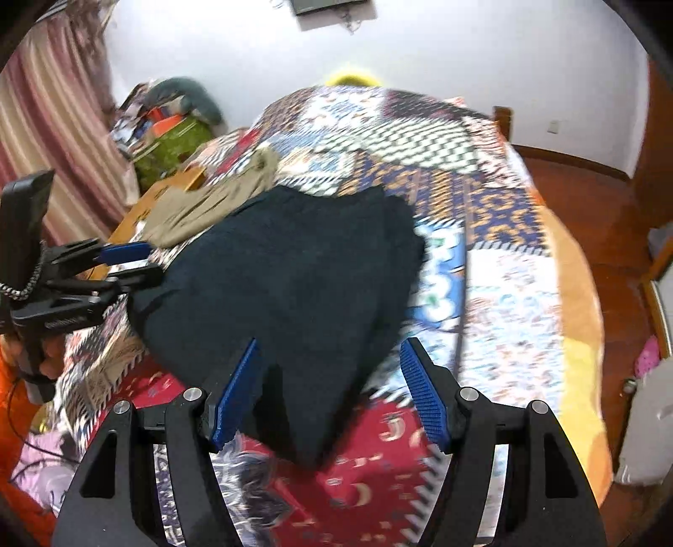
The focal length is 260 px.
Question: What's the camera depth reading for the spot at pixel x=137, y=213?
Answer: I'd say 0.748 metres.

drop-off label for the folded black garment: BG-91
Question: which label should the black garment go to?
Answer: it should go to BG-91.

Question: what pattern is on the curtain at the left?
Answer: striped

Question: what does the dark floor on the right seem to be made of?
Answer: it looks like it's made of wood.

Question: Tell me the distance from the camera to the spot at x=168, y=143.
Answer: Close to 1.203 metres.

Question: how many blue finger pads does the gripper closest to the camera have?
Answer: two pads

